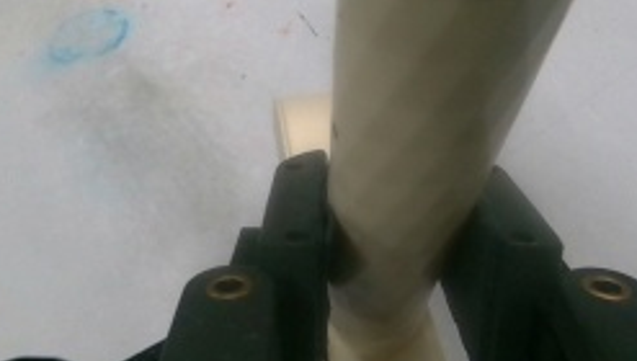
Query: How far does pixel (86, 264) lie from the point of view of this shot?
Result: 9.7 in
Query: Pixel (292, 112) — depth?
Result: 10.5 in
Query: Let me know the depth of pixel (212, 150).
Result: 10.6 in
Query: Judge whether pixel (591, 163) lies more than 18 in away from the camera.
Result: No
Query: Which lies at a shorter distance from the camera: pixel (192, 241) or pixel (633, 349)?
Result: Pixel (633, 349)
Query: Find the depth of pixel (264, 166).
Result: 10.2 in
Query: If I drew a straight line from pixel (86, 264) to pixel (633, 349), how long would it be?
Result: 9.2 in
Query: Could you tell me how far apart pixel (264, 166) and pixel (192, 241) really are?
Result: 1.8 in
